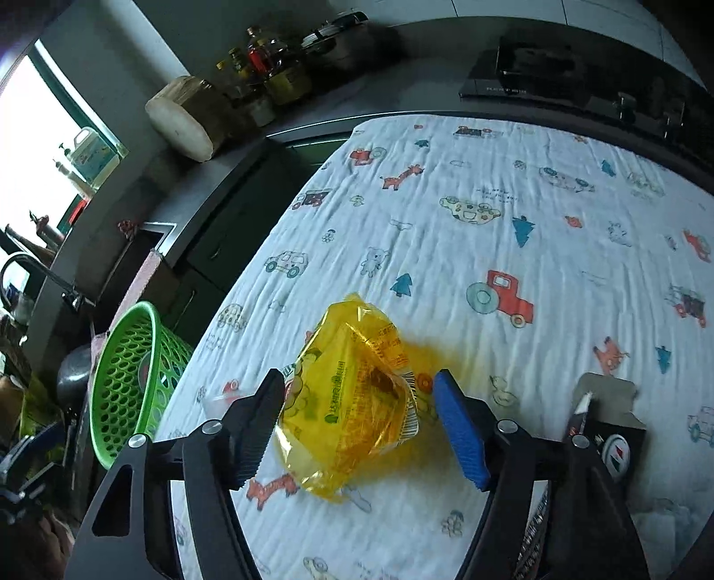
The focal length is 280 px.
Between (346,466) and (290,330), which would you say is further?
(290,330)

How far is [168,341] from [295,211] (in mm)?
242

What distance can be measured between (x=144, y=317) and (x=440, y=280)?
0.44 meters

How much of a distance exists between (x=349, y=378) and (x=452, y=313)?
0.276 feet

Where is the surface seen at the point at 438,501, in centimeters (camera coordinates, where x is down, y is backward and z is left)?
(10.5, -11.4, -4.4)

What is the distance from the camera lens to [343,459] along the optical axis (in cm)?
11.3

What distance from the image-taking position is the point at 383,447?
0.12 m

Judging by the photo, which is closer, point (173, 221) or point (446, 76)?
point (446, 76)

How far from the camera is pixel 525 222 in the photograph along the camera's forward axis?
17.3cm

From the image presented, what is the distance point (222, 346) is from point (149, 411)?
0.13 metres

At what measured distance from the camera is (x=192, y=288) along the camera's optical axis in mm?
509

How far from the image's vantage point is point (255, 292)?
9.64 inches

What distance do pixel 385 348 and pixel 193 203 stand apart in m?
0.59

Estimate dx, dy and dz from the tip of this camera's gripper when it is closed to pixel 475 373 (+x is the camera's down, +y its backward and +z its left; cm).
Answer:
(0.3, -1.2, -6.6)

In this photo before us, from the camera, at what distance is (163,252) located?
45.3 cm

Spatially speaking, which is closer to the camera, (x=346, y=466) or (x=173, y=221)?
(x=346, y=466)

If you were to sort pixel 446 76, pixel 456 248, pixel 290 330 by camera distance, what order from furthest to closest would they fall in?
pixel 446 76 > pixel 290 330 > pixel 456 248

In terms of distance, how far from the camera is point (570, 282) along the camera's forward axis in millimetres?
139

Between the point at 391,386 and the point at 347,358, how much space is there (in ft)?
0.08

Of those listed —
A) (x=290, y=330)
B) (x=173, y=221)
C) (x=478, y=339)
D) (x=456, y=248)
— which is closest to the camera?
(x=478, y=339)

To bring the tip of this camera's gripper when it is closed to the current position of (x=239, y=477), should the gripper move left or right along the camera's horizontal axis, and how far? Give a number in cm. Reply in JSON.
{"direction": "left", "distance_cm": 3.5}

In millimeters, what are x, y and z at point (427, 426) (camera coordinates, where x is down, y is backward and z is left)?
(68, -137, -39)

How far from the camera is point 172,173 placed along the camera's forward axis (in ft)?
2.48

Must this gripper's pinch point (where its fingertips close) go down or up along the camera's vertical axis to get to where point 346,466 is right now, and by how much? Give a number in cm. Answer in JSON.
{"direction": "down", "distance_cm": 4.1}

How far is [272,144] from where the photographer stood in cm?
55.9

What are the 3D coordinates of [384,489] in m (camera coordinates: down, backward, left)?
(0.104, -0.128, -0.016)

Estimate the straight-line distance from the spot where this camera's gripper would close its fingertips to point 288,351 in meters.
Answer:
0.09
